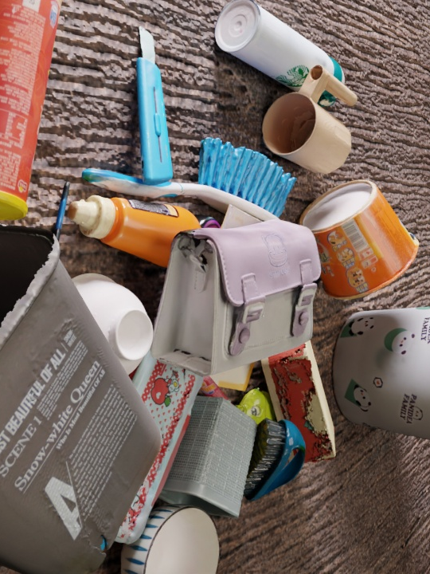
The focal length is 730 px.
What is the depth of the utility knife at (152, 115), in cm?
76.5
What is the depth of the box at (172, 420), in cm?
74.8
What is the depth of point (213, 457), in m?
0.763
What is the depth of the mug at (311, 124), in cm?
97.9
